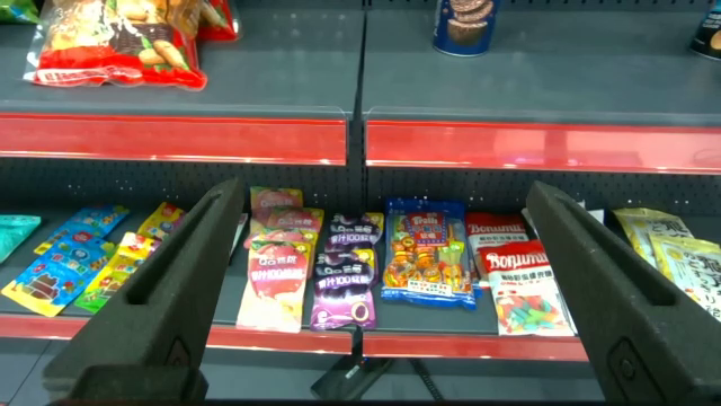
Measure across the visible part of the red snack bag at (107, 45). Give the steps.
Physical span ≈ 17.1 cm
Edges: (34, 45), (195, 45)
Apparent span = 195 − 34 = 161 px
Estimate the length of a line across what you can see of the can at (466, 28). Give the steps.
Physical span ≈ 6.1 cm
Edges: (435, 28), (492, 28)
Apparent span = 492 − 435 = 57 px
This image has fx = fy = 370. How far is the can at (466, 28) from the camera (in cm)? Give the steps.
Distance from the camera = focal length × physical span / apparent span = 370 × 6.1 / 57 = 39.6 cm
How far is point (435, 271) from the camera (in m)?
0.65
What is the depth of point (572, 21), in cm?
49.6
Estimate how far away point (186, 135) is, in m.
0.33
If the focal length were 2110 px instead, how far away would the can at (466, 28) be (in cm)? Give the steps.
Distance from the camera = focal length × physical span / apparent span = 2110 × 6.1 / 57 = 225.8 cm
